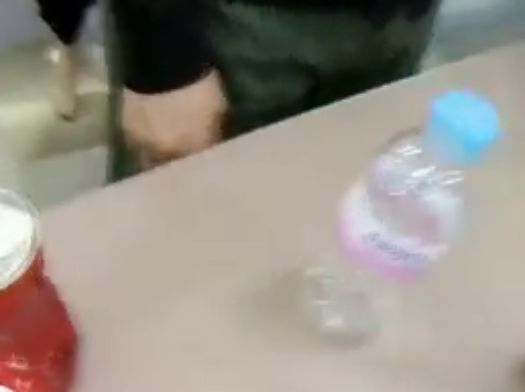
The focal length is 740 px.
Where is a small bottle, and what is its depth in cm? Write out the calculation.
Pixel: (403, 212)
Endpoints: (359, 180), (445, 251)
Size in the image = √((445 - 359)² + (251 - 180)²) = 112 px
True size ≈ 5.5 cm
Distance from the camera = focal length · true size / size in the image = 740 · 5.5 / 112 = 36.3 cm
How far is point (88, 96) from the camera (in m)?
1.651
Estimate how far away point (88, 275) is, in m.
0.402
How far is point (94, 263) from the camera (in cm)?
40.8
